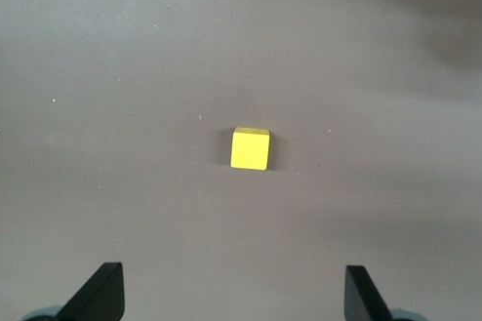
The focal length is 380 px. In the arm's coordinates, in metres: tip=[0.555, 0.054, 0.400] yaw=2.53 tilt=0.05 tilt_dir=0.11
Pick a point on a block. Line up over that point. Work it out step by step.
Block: at (251, 140)
Where the gripper would land: (262, 142)
Error right in the picture ≈ -0.016 m
Error up in the picture ≈ 0.001 m
Picture right, in the arm's axes = (cos(yaw), sin(yaw)) = (cos(2.53), sin(2.53)) = (-0.819, 0.574)
Picture up, in the arm's axes = (-sin(yaw), cos(yaw)) = (-0.574, -0.819)
Move = error right × picture right + error up × picture up = -0.016 × (-0.819, 0.574) + 0.001 × (-0.574, -0.819) = (0.013, -0.010) m
New position = tip + move = (0.555, 0.054) + (0.013, -0.010) = (0.568, 0.044) m
Distance to move = √(0.013² + (-0.010)²) = 0.016 m
Already lined up (within 0.02 m)? 0.016 < 0.02, so yes
